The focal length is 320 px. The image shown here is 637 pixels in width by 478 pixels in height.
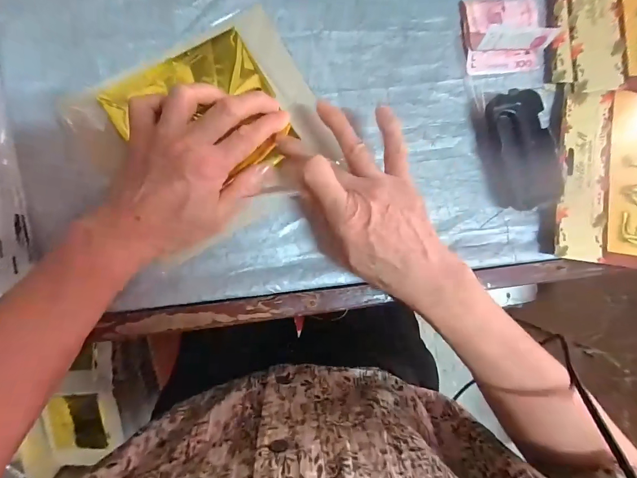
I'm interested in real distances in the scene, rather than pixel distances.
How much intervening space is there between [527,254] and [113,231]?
36.1 centimetres

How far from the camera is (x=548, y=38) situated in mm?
303

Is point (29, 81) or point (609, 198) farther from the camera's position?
point (609, 198)

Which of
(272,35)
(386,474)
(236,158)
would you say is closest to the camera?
(386,474)

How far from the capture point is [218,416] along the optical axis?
0.922 ft

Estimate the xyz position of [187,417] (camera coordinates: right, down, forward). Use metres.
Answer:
(-0.115, 0.157, 0.294)

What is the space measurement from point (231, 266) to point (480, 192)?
0.254 meters

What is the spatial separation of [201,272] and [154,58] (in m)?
0.193

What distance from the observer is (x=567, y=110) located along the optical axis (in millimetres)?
317

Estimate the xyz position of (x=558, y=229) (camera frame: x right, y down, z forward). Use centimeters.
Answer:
(23.4, -1.0, 30.7)

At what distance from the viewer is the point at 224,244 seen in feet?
0.967

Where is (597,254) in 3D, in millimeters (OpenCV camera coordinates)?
(271, 15, 304)

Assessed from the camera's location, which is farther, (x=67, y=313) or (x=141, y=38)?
(x=141, y=38)

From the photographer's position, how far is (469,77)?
31.5 centimetres

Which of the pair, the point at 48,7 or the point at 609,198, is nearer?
the point at 48,7

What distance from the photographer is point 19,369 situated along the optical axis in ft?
0.738

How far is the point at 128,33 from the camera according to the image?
0.288 m

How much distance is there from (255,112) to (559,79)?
12.00 inches

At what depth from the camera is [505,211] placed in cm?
32.0

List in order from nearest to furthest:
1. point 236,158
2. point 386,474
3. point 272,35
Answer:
point 386,474 → point 236,158 → point 272,35

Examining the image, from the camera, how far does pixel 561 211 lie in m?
0.308

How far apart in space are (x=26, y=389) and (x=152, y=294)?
94 mm

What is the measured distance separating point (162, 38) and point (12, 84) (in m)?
0.123
